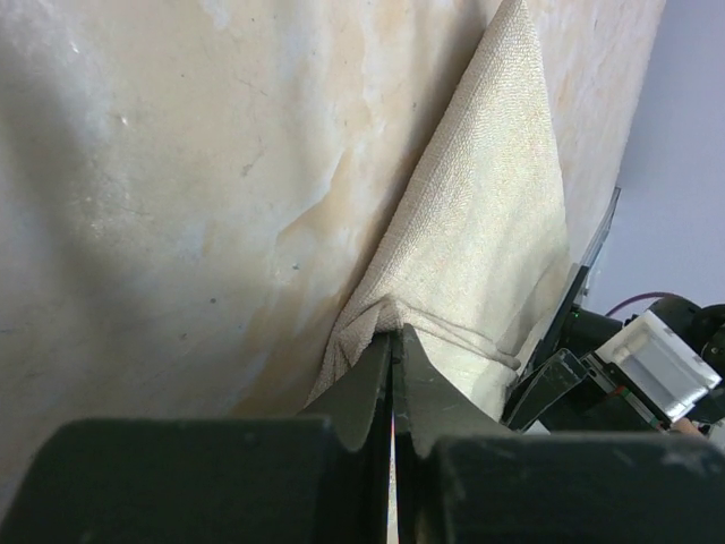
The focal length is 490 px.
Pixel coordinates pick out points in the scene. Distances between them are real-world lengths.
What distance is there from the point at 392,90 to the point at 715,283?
83.4 centimetres

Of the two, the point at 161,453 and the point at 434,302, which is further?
the point at 434,302

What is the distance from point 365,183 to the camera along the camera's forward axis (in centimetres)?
12.4

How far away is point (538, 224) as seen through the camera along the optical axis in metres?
0.252

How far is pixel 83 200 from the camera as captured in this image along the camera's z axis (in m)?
0.067

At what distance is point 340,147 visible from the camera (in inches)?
4.36

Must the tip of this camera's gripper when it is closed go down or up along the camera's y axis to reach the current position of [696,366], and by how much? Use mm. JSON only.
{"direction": "down", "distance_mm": 32}

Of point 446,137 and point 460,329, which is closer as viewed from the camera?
point 446,137

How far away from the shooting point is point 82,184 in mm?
66

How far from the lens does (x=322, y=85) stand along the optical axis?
9.9cm

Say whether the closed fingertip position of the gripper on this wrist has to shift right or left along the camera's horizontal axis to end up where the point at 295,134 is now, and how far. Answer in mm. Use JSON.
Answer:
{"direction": "left", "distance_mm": 22}

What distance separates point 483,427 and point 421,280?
0.130m

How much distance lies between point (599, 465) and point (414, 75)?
117mm

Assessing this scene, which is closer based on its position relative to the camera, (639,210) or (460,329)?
(460,329)

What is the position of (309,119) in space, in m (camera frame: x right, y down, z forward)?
(-0.010, -0.031, 0.099)

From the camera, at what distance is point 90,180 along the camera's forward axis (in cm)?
6.7

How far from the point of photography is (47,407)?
0.072 meters

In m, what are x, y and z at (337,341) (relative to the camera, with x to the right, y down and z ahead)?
(-0.007, 0.019, 0.134)

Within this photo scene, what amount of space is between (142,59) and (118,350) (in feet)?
0.142

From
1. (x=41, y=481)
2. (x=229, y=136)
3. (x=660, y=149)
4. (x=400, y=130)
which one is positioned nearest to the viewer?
(x=41, y=481)

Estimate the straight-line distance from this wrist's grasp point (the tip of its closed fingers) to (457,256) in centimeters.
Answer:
4.8

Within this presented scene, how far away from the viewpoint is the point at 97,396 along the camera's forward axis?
78 millimetres

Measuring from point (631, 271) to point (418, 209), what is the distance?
2.655 ft

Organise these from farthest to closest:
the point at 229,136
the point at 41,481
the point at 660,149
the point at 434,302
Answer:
the point at 660,149, the point at 434,302, the point at 229,136, the point at 41,481

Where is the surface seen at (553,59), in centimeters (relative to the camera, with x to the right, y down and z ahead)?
(9.4, -10.4, 23.3)

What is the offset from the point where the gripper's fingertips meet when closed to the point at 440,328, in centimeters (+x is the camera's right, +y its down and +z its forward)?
(2.1, 0.3, 4.1)

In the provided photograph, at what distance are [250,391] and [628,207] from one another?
0.807 metres
